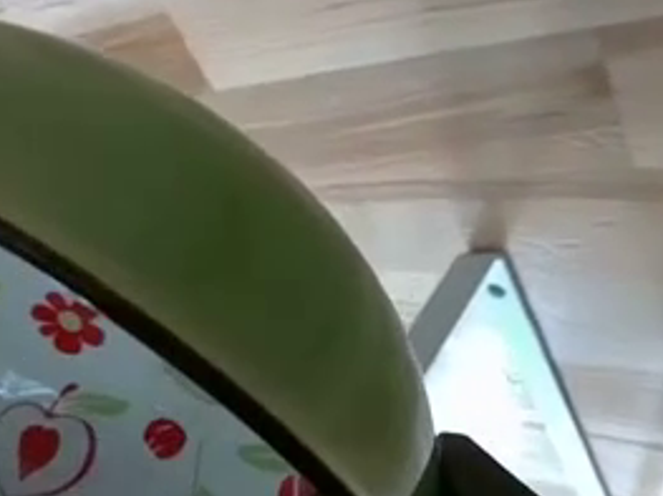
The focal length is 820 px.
Q1. The spot at (444, 162) from the spot at (311, 288), distance?
1) 12.1 inches
2) 7.5 inches
A1. 2) 7.5 inches

Q2. Guess how far the spot at (311, 288) is from the lens.
1) 3.3 inches
2) 1.7 inches
A2. 1) 3.3 inches

Q3. From this vantage point, how far off is the spot at (442, 205)?
1) 17.5 inches
2) 11.1 inches
A3. 2) 11.1 inches

Q4. Please report the distance between the lens and the spot at (641, 494).
1) 3.1 inches
2) 1.5 inches
3) 13.3 inches
4) 6.4 inches
A4. 3) 13.3 inches

